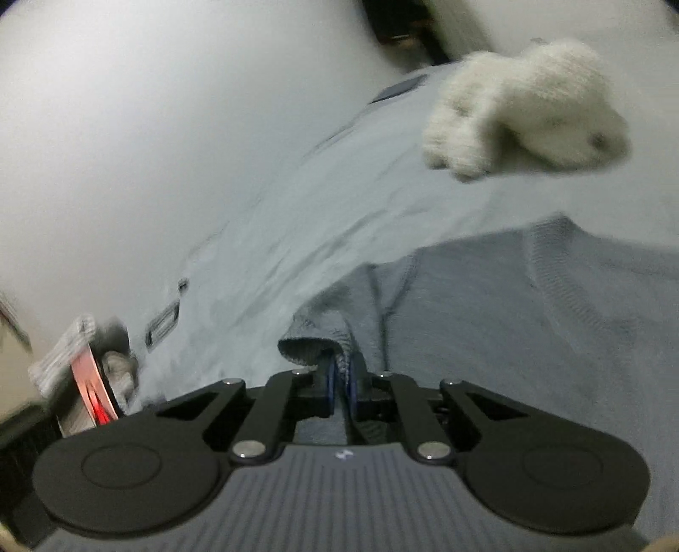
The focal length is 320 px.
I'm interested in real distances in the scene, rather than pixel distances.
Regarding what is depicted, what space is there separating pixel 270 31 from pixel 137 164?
3.475 feet

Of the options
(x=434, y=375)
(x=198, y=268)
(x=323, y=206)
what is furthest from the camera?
(x=198, y=268)

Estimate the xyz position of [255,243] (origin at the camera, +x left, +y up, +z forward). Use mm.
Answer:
(160, 70, 563)

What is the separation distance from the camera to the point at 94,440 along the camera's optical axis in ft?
0.150

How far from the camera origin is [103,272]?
46.45 inches

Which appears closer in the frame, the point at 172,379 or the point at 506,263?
the point at 506,263

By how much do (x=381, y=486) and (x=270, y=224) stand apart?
583 mm

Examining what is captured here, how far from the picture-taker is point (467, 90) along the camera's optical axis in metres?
0.323

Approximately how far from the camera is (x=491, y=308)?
0.175 metres

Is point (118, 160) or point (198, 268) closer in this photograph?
point (198, 268)

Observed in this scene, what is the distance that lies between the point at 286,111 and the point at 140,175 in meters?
0.849

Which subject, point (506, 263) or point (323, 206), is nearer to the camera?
point (506, 263)

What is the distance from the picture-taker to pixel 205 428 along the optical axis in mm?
61

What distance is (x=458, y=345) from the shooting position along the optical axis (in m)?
0.170

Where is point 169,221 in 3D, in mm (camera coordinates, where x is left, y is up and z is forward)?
(829, 285, 1327)

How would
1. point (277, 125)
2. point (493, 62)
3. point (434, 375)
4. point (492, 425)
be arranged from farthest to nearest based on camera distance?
point (277, 125)
point (493, 62)
point (434, 375)
point (492, 425)

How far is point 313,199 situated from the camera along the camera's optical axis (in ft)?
1.819

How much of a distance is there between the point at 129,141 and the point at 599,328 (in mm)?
1670

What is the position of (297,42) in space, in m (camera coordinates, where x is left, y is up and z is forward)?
(0.266, 1.421, 1.464)

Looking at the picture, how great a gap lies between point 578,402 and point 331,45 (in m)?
2.148

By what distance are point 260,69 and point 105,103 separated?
84.8cm

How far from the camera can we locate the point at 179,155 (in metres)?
1.288

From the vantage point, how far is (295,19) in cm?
141.2
